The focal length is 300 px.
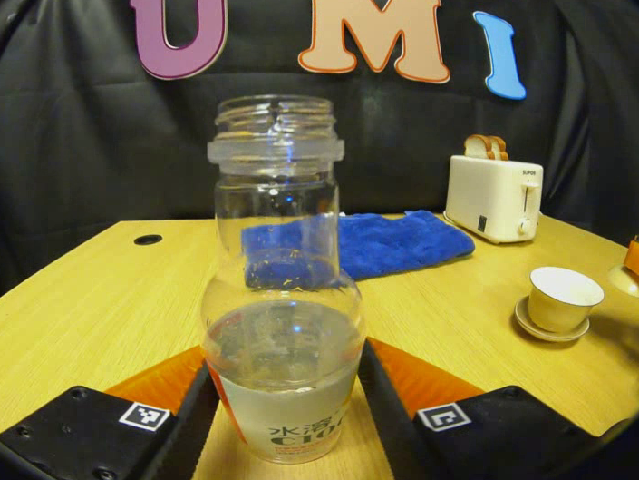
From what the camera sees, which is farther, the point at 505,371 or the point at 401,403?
the point at 505,371

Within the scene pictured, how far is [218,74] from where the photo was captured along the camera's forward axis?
1.403ft

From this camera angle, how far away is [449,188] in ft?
1.94

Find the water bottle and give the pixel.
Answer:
(282, 311)

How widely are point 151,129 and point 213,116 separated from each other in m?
0.13

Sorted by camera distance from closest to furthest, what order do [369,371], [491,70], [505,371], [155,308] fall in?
[369,371] → [505,371] → [155,308] → [491,70]

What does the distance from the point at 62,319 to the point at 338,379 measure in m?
0.32

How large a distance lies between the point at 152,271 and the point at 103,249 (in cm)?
16.6

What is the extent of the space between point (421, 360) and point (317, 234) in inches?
3.37

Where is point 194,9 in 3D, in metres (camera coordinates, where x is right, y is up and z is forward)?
(-0.230, 0.500, 0.346)

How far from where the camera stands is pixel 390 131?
1.771 feet

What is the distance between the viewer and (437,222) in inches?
19.17

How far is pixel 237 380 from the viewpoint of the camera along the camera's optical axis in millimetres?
89

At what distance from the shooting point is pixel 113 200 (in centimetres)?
49.4

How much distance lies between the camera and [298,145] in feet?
0.26

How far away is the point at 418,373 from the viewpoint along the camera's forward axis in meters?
0.11

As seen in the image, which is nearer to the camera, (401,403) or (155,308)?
(401,403)

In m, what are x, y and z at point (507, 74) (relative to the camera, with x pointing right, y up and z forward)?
(0.500, 0.461, 0.512)
